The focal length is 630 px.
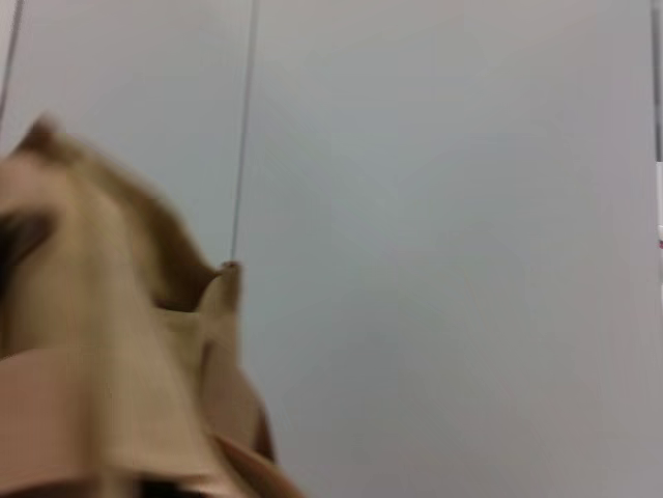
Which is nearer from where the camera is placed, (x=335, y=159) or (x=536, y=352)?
(x=536, y=352)

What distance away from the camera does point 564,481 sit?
48.7cm

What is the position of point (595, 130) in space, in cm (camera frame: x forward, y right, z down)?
(51.3, 20.8, -9.7)

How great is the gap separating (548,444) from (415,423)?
10.6cm

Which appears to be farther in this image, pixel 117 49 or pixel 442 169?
pixel 117 49

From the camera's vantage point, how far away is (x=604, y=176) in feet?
1.656

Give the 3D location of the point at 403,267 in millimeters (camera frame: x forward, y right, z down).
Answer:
(560, 58, 15)

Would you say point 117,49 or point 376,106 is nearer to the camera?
point 376,106

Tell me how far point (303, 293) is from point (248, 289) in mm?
62

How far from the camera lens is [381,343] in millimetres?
556

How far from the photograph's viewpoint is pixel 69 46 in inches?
31.86

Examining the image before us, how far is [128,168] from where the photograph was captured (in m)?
0.726

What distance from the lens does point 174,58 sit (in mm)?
728

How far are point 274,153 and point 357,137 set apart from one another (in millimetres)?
94

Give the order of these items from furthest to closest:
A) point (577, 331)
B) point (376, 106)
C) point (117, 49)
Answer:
1. point (117, 49)
2. point (376, 106)
3. point (577, 331)

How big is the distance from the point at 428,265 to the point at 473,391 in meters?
0.113

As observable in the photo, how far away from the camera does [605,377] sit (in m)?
0.486

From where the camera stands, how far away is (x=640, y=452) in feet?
1.547

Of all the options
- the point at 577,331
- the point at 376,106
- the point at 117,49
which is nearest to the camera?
the point at 577,331

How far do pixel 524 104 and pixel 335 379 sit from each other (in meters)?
0.293

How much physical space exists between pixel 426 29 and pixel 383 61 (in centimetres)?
4.8

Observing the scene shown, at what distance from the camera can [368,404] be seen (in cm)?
55.3

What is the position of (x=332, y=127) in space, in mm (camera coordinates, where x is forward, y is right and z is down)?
(619, -6, -122)
